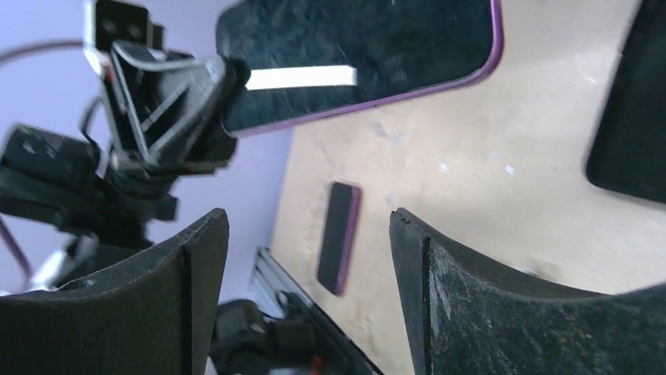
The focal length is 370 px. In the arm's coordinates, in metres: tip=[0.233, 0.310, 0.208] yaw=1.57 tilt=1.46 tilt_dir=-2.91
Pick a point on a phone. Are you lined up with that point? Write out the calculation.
Phone: at (362, 36)
Going straight down, the gripper lands at: (591, 257)
Gap right in the picture ≈ 0.043 m (measured in the arm's xy plane; from this camera angle, the point appears left of the landing spot)
Gap up in the picture ≈ 0.058 m
Picture right, in the arm's axes = (cos(yaw), sin(yaw)) = (cos(1.57), sin(1.57)) = (0.001, 1.000)
Picture up, in the arm's axes = (-sin(yaw), cos(yaw)) = (-1.000, 0.001)
Move = gap right × picture right + gap up × picture up = 0.043 × (0.001, 1.000) + 0.058 × (-1.000, 0.001) = (-0.058, 0.043) m
Target = tip + move = (0.233, 0.310) + (-0.058, 0.043) = (0.175, 0.353) m
Length of the move = √((-0.058)² + 0.043²) = 0.072 m
Lined up (within 0.02 m)? 0.072 ≥ 0.02, so no
